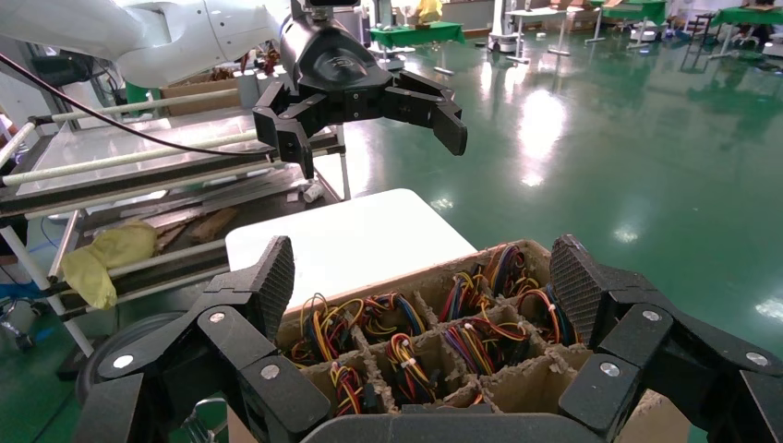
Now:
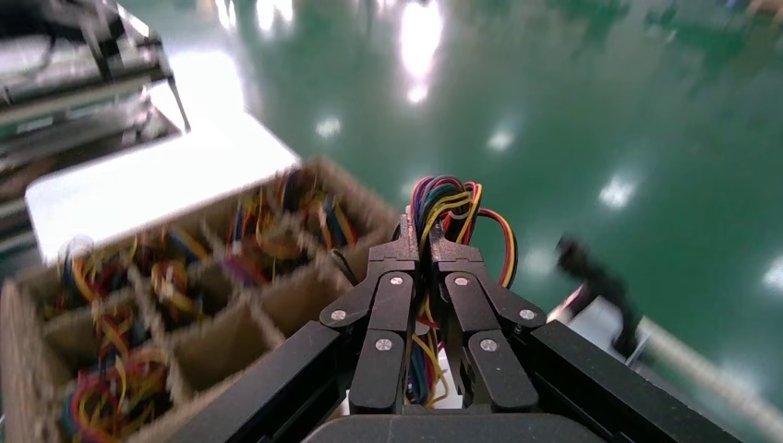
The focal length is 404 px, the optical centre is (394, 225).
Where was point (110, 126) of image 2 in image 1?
[280, 187]
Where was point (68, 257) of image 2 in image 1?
[311, 309]
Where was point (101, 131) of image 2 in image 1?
[273, 190]
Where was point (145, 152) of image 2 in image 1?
[318, 213]
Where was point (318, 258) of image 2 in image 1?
[546, 348]
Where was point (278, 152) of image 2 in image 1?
[443, 227]
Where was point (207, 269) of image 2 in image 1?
[427, 341]
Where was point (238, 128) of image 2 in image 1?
[401, 200]
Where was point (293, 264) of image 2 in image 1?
[514, 350]
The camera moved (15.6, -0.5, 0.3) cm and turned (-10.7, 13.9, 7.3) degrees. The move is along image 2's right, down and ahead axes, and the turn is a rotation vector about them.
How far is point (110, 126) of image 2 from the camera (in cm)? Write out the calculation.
Same point in image 1: (280, 187)
Lens distortion: small
With the camera's turn undone = (280, 187) rotated by (10.7, -13.9, -7.3) degrees = (148, 124)
Shift in x = 148 - 110 = 38 px
Pixels from centre = 148 - 394 = -246 px
Depth = (focal length * move right - pixels from centre * move ahead) / shift = (404 * 15.6 - (-246) * 0.3) / 38 = (6302.4 - (-73.8)) / 38 = 6376.2 / 38 = 167.8 cm
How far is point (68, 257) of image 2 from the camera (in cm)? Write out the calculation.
Same point in image 1: (311, 309)
Lens distortion: small
With the camera's turn undone = (311, 309) rotated by (10.7, -13.9, -7.3) degrees = (212, 253)
Shift in x = 212 - 68 = 144 px
Pixels from centre = 212 - 394 = -182 px
Depth = (focal length * move right - pixels from centre * move ahead) / shift = (404 * 15.6 - (-182) * 0.3) / 144 = (6302.4 - (-54.6)) / 144 = 6357 / 144 = 44.1 cm
